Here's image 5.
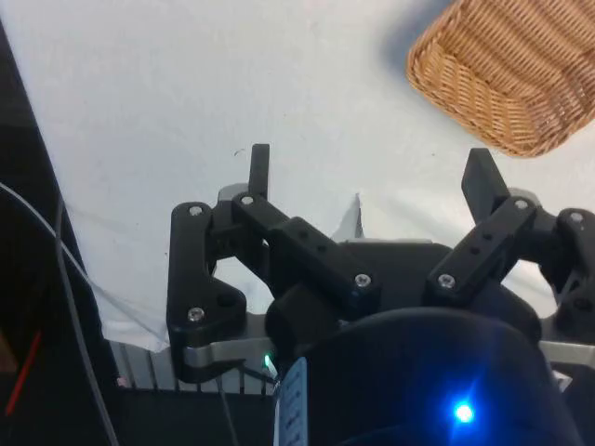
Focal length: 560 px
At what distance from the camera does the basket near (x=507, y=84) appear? 0.575 m.
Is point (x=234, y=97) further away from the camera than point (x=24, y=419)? No.
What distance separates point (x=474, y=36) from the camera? 0.534 m.
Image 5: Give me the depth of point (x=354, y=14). 0.540 m.
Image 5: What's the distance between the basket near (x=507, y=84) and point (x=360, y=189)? 0.205 m.
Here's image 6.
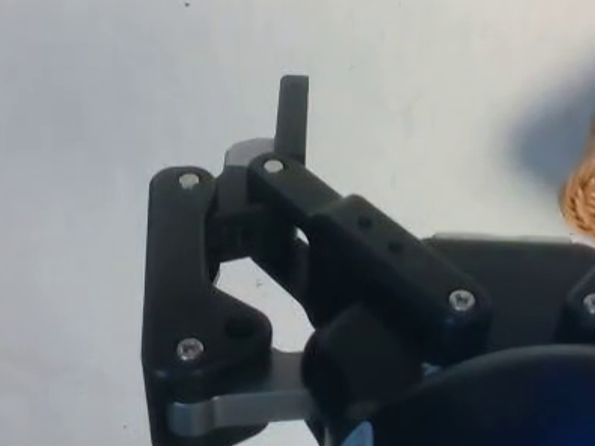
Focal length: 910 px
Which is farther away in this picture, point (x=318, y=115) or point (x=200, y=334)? Point (x=318, y=115).
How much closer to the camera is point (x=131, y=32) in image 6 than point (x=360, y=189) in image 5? 0.192 m.
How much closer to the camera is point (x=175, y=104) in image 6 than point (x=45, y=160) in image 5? 0.155 m.
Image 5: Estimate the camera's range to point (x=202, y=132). 0.644 m.
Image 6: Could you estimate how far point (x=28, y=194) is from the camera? 0.590 m.
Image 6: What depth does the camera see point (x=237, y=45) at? 0.508 m.
